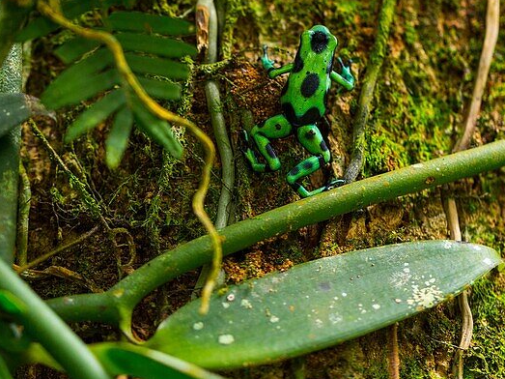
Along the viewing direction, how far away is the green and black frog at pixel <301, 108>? Approximately 29.3 centimetres.
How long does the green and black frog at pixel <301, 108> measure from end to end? Approximately 4.0 centimetres.
